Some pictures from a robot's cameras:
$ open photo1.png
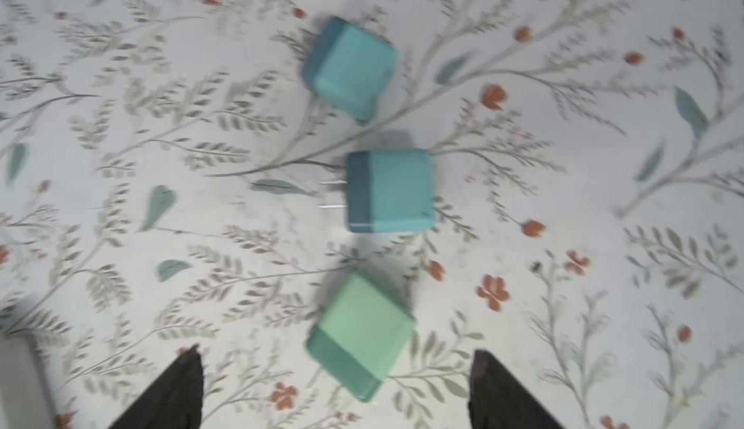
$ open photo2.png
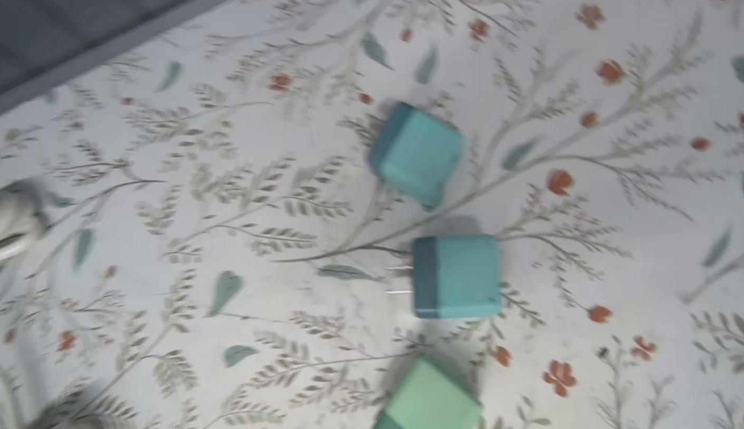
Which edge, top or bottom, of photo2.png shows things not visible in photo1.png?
top
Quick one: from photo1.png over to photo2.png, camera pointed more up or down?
up
